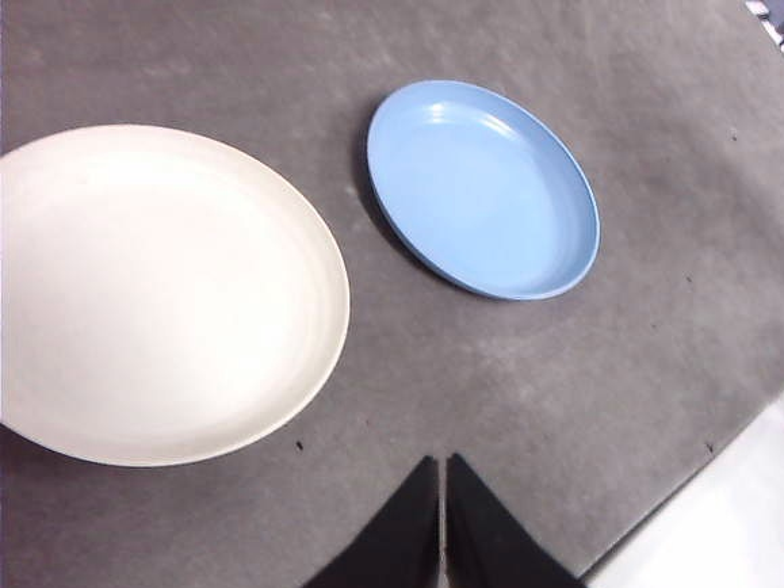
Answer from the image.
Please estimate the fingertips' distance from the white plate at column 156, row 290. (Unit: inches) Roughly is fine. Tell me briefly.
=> The white plate at column 156, row 290 is 11 inches away.
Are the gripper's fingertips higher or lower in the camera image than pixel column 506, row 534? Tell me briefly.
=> The gripper's fingertips are higher in the camera image.
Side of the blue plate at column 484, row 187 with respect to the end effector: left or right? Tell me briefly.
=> Right, no doubt.
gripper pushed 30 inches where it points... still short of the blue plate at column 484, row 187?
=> no
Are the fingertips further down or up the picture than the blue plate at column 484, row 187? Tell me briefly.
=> The fingertips are further down in the picture.
